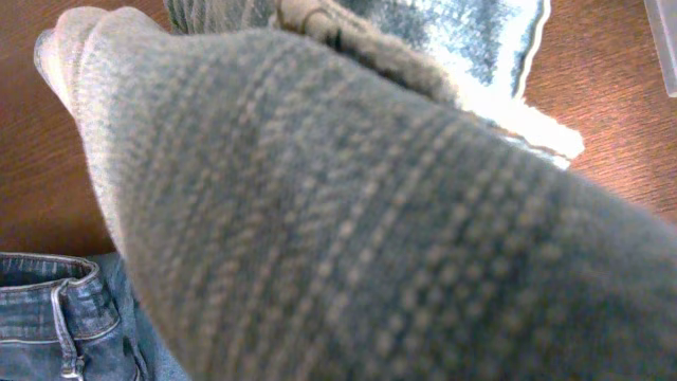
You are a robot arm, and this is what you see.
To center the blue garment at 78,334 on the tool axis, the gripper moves 17 cm left and 11 cm down.
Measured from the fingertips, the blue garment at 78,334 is 21 cm away.
